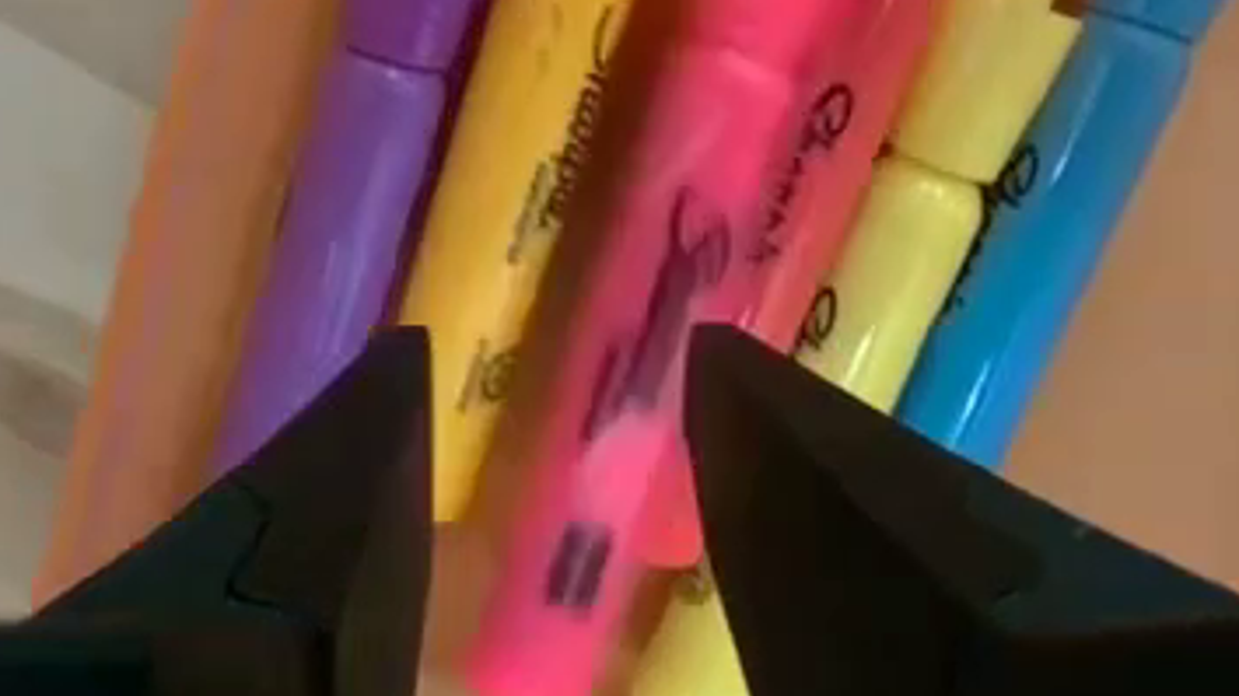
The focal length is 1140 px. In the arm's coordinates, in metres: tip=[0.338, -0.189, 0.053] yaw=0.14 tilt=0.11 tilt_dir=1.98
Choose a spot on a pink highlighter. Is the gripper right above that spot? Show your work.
Pink highlighter: at (708, 253)
Going straight down, the gripper lands at: (561, 257)
Offset right in the picture ~ 0.018 m
Offset up in the picture ~ 0.001 m
Picture right, in the arm's axes = (cos(yaw), sin(yaw)) = (cos(0.14), sin(0.14)) = (0.990, 0.140)
Picture up, in the arm's axes = (-sin(yaw), cos(yaw)) = (-0.140, 0.990)
Move = offset right * picture right + offset up * picture up = 0.018 * (0.990, 0.140) + 0.001 * (-0.140, 0.990) = (0.018, 0.004) m
New position = tip + move = (0.338, -0.189) + (0.018, 0.004) = (0.356, -0.185) m
Length of the move = sqrt(0.018**2 + 0.004**2) = 0.018 m
Lined up (within 0.02 m)? 0.018 < 0.02, so yes
